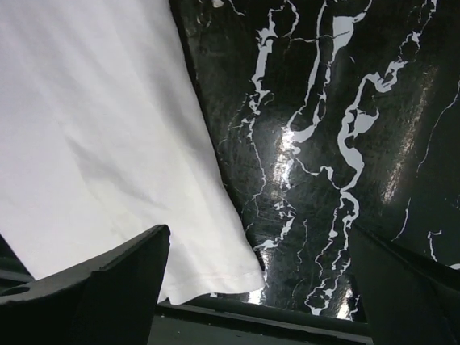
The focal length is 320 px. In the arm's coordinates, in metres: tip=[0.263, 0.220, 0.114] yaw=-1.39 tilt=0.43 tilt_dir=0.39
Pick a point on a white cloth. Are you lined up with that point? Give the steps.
White cloth: pixel (108, 156)
Going straight down, the gripper lands at: (272, 158)
Error right in the picture ≈ -0.125 m
Error up in the picture ≈ 0.004 m
Picture right, in the arm's axes = (cos(yaw), sin(yaw)) = (cos(-1.39), sin(-1.39)) = (0.180, -0.984)
Picture up, in the arm's axes = (-sin(yaw), cos(yaw)) = (0.984, 0.180)
Move = error right × picture right + error up × picture up = -0.125 × (0.180, -0.984) + 0.004 × (0.984, 0.180) = (-0.019, 0.124) m
Goal = tip + move = (0.263, 0.220) + (-0.019, 0.124) = (0.244, 0.344) m
Distance to move = √((-0.019)² + 0.124²) = 0.125 m
Lined up (within 0.02 m)? 0.125 ≥ 0.02, so no
